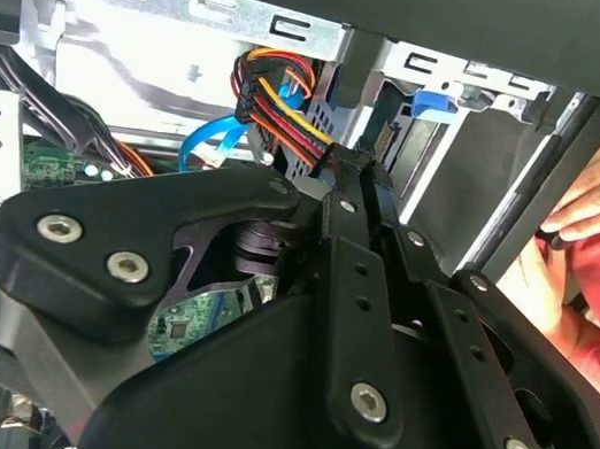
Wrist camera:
<question>In this picture, how far from the camera is the point at (391, 294) in centimeters? Leave out the unit.</question>
<answer>11.5</answer>
<question>Who's farther from the camera here, the point at (445, 141) or the point at (306, 114)?</question>
<answer>point at (306, 114)</answer>
<question>If I'm looking through this camera, how far away is the point at (422, 67) in centimeters? Leave out the unit.</question>
<answer>14.9</answer>
